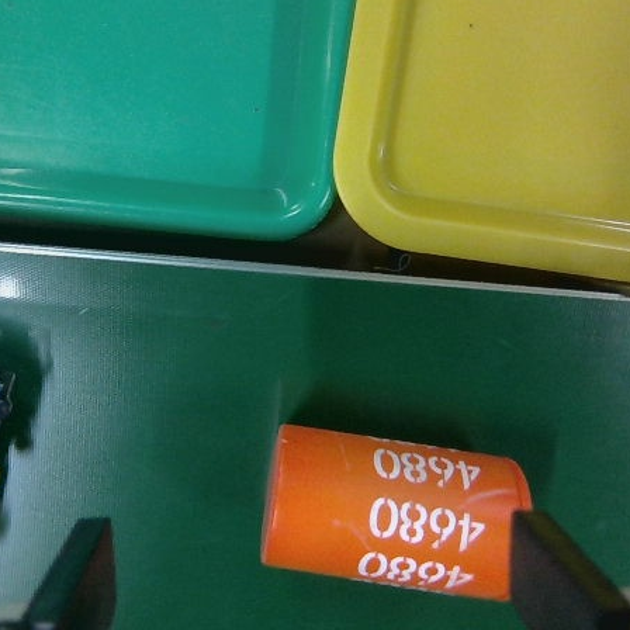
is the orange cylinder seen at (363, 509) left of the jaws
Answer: no
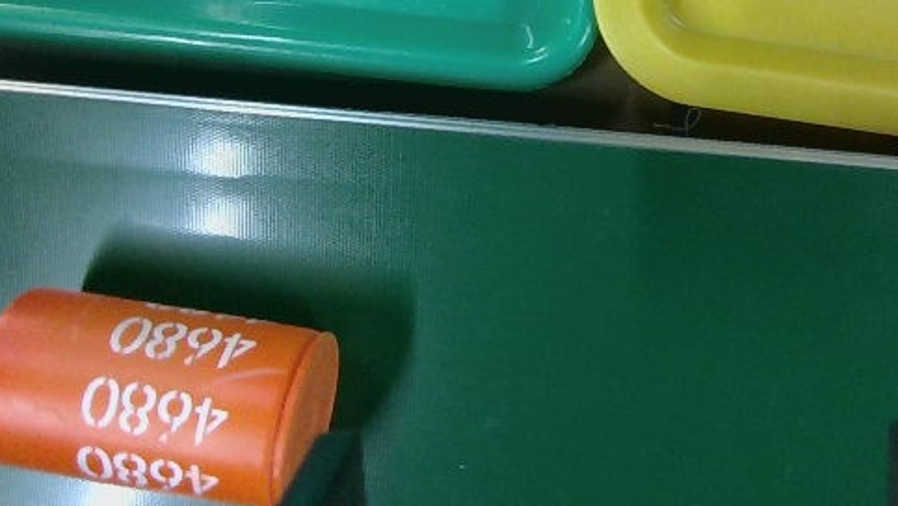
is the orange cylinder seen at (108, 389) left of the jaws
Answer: yes
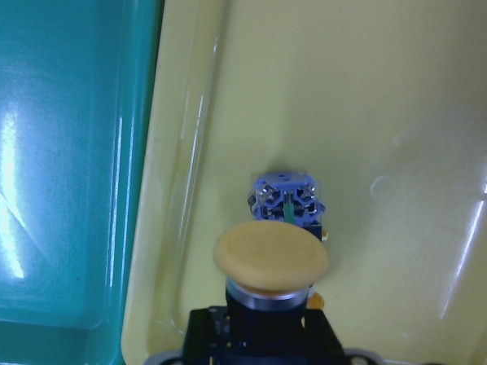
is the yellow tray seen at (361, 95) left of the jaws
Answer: no
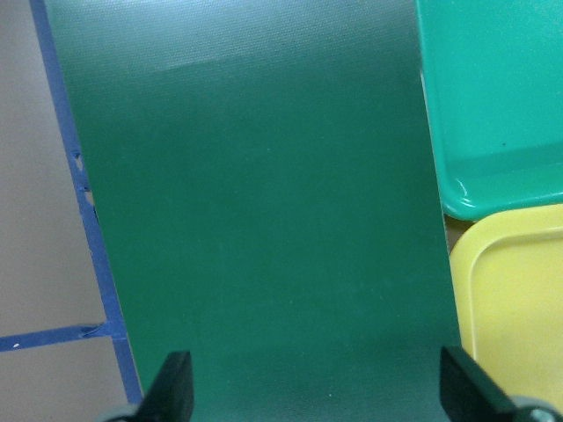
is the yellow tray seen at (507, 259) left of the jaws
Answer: no
